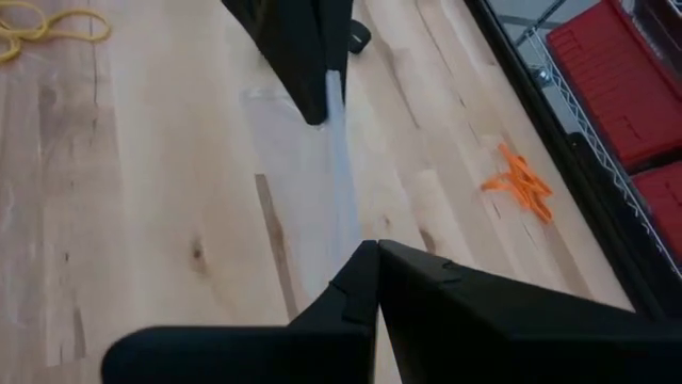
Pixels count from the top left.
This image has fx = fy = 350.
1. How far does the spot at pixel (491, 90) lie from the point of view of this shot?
43.4 cm
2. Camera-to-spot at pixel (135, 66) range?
27.5 cm
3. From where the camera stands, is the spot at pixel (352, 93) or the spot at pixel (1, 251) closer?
the spot at pixel (1, 251)
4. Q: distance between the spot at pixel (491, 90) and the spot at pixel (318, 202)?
29.2 cm
